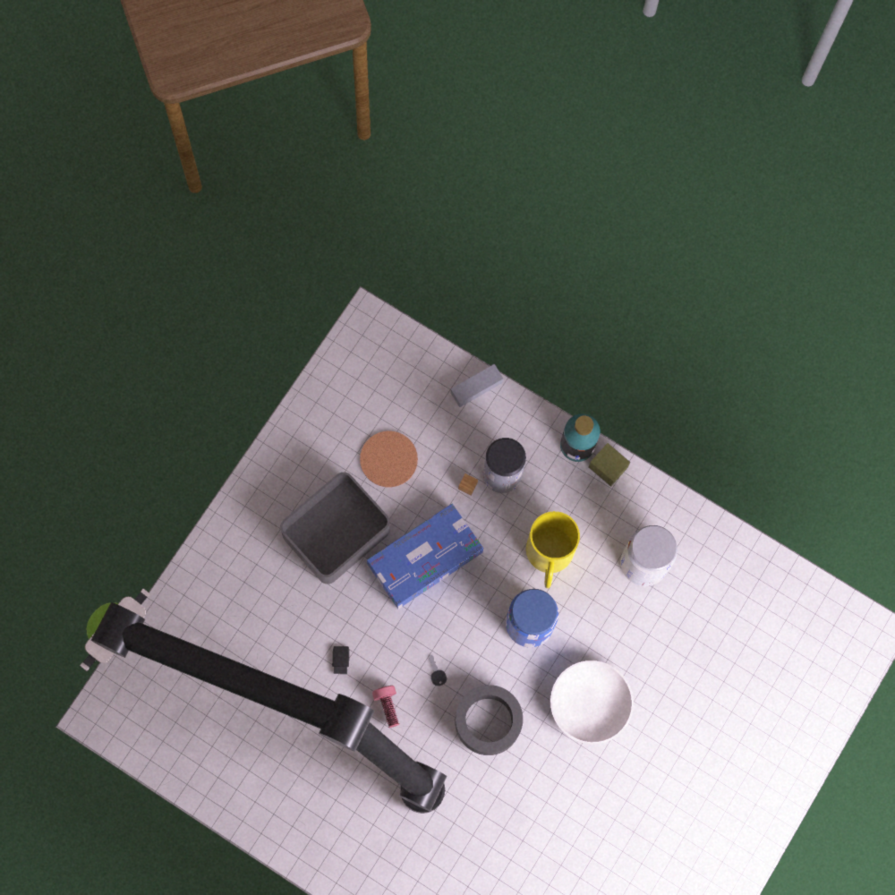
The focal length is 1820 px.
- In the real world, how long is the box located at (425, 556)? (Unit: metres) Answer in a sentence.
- That's around 0.17 meters.
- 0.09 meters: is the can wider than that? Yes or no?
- No
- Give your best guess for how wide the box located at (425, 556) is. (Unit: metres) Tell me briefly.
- 0.10 meters, roughly.
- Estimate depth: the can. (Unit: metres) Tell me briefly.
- About 2.96 meters.
